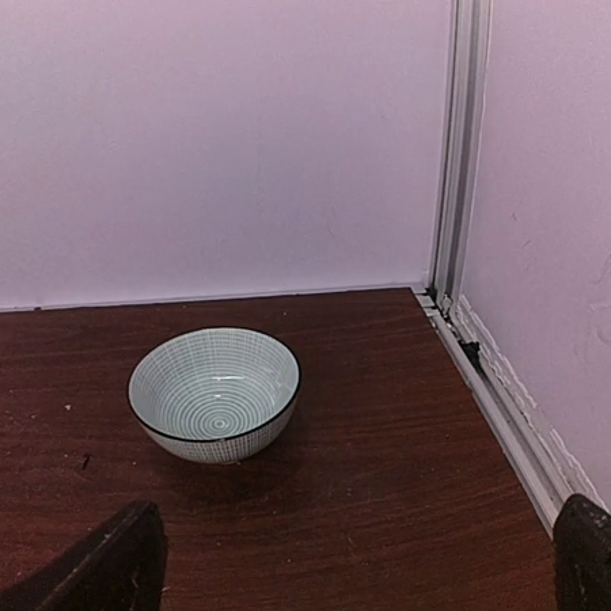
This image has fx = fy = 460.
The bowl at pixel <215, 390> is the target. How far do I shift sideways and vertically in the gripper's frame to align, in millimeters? The alignment correction needed for the bowl at pixel <215, 390> in the gripper's own frame is 98 mm to the left and 106 mm down.
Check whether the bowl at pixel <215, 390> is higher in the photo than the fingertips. Yes.
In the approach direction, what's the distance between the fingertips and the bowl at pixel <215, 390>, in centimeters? The along-axis distance from the fingertips to the bowl at pixel <215, 390> works out to 19.2 cm.
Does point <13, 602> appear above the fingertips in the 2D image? No.
